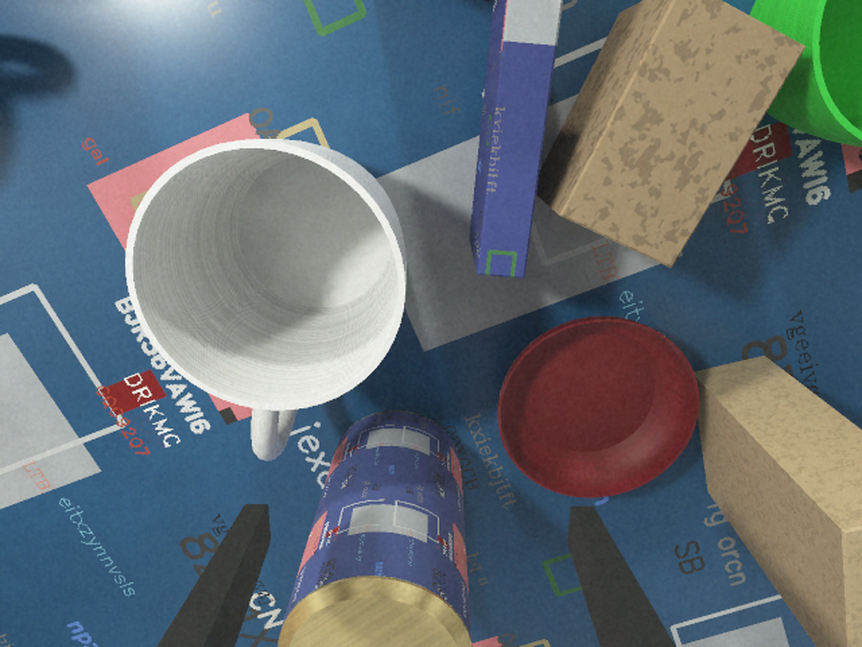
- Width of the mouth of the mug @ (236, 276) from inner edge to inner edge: 8.6 cm
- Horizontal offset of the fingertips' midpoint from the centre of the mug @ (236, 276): 8.2 cm
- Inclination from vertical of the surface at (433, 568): 0°
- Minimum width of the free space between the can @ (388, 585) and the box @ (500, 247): 9.1 cm
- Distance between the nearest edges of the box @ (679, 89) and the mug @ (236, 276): 5.4 cm
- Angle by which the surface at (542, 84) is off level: 2°
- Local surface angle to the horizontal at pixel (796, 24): 89°
